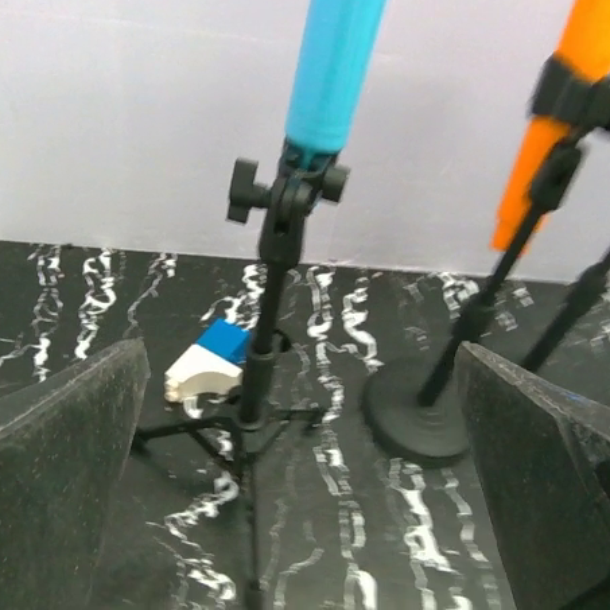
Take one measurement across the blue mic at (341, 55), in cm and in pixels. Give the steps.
Physical size ≈ 3.1 cm
Opposite edges: (301, 47), (369, 62)
Size in pixels = √((369 - 301)² + (62 - 47)²) = 70 px
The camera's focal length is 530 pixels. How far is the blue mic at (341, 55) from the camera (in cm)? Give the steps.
Distance from the camera = focal length · physical size / size in pixels = 530 · 3.1 / 70 = 23.5 cm
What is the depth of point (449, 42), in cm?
45.1
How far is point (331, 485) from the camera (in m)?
0.42
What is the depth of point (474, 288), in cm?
62.2
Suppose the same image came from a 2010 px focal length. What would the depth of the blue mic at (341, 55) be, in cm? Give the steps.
Distance from the camera = focal length · physical size / size in pixels = 2010 · 3.1 / 70 = 89.0 cm
